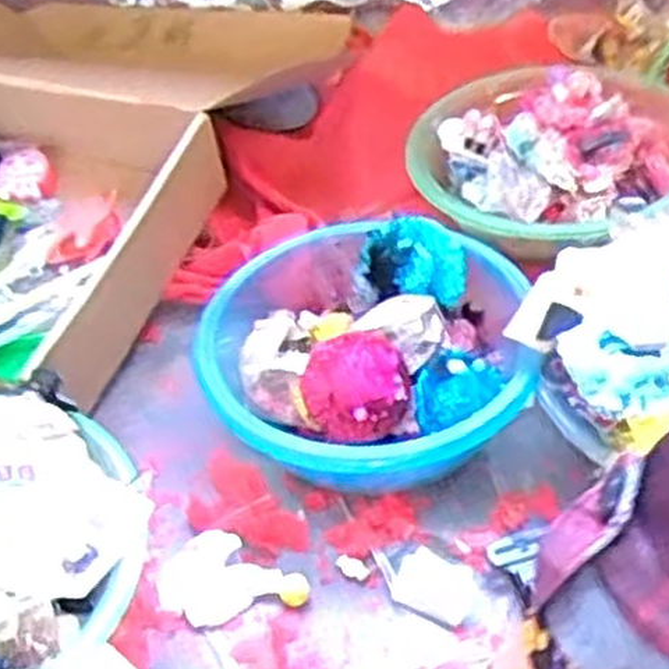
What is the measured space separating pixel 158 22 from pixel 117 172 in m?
0.32

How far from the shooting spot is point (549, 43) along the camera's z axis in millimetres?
1130

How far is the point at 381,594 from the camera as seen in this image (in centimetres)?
60.6

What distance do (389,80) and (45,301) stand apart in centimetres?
44.8

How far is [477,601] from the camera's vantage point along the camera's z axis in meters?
0.59

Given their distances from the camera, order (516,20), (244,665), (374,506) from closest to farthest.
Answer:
(244,665) → (374,506) → (516,20)

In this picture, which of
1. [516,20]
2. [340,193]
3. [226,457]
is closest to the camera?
[226,457]

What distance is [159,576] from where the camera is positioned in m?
0.61

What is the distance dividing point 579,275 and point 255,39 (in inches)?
23.37

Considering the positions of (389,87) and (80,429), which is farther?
(389,87)

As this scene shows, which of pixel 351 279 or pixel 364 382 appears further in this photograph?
pixel 351 279

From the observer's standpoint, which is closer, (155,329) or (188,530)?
(188,530)

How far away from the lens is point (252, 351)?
0.68 m

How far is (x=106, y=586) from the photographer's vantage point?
54.4 cm

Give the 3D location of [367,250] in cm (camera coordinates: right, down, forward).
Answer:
(2.4, -6.0, 72.3)

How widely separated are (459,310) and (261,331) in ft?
0.47

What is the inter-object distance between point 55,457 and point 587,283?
13.28 inches

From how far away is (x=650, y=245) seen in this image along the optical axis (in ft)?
2.11

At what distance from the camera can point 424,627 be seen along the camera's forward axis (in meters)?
0.59

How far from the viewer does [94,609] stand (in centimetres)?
54.3

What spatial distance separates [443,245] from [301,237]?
104 mm

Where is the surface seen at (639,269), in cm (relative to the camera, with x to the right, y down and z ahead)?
(18.9, -4.0, 62.3)

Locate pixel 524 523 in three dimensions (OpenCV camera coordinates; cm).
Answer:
(11.9, 11.8, 62.4)
